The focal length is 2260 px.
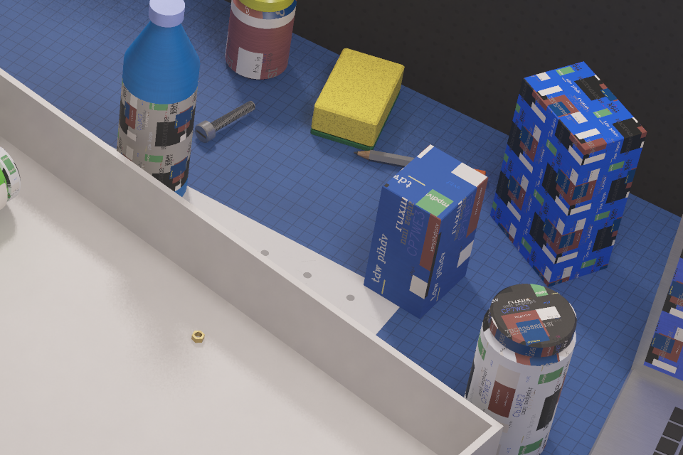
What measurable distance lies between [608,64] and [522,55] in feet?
0.308

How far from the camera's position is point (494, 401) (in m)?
1.806

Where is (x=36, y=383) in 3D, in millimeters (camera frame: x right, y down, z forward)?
(-250, 128, 1855)

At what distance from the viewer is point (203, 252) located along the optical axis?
1.937 m

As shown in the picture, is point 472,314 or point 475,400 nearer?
point 475,400

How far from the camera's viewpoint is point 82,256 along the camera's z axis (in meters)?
1.967

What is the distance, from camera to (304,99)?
2159 mm

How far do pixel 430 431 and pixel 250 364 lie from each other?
16.8cm

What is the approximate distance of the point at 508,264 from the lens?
6.662 ft

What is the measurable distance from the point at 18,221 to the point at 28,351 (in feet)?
0.509

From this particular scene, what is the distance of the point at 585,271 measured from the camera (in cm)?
202.9

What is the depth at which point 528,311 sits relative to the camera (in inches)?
70.17

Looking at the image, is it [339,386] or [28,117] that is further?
[28,117]

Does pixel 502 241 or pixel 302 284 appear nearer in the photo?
pixel 302 284

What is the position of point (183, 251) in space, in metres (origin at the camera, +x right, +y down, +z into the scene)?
(-0.137, 0.021, 1.958)

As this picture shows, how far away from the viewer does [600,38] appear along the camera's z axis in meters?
2.162

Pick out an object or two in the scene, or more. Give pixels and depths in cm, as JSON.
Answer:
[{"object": "bottle", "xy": [160, 97], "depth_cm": 193.4}, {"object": "jar", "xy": [523, 364], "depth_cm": 176.8}]

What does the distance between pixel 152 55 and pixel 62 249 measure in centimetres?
19.2
